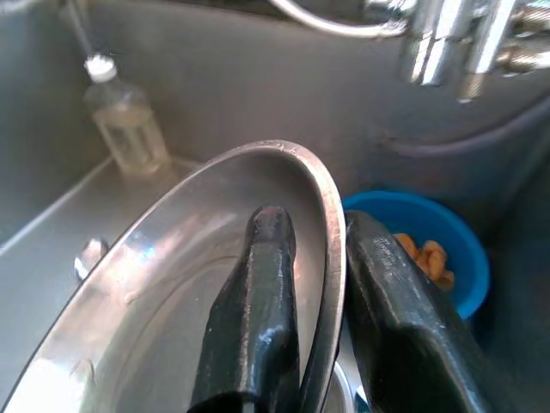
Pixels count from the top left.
Find the distance between the surface at (320, 99) and the camera.
36.1 cm
Estimate, in the real 3D scene, the distance from the surface at (210, 188) to the surface at (158, 159).
33.4 cm
What is the depth value of the surface at (95, 283)?
20.5 cm
The surface at (78, 52) is less than 60 cm from camera, true? Reply YES or NO.
YES
Give me the depth of the surface at (188, 365).
16.5 cm
Taking 10 cm as the threshold, is the surface at (274, 27) beyond it from the camera? Reply YES or NO.
YES
Could you tell me how far apart the surface at (95, 283) and the surface at (320, 99) really are?
27.1 cm
If I drew a straight line from the surface at (188, 365) to the surface at (274, 27), how long would it be?
29.9 cm
